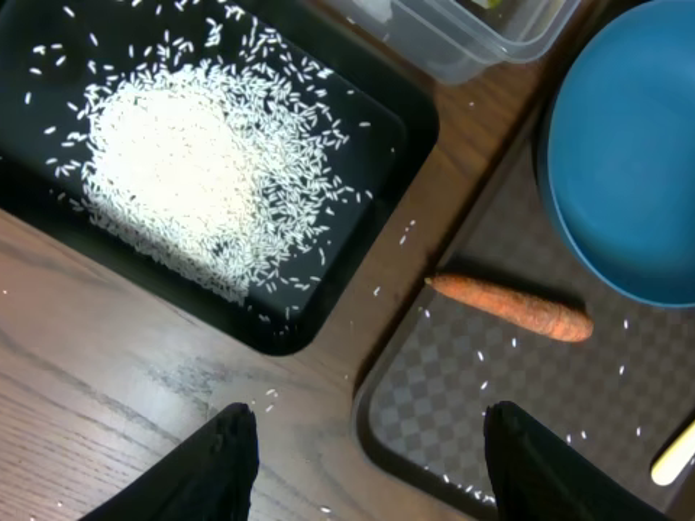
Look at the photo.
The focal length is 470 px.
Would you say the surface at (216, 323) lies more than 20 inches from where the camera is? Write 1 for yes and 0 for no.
0
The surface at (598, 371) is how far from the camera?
14 inches
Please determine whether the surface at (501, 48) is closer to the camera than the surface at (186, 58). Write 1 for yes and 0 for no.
1
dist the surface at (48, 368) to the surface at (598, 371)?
15 inches
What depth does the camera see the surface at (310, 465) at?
13 inches
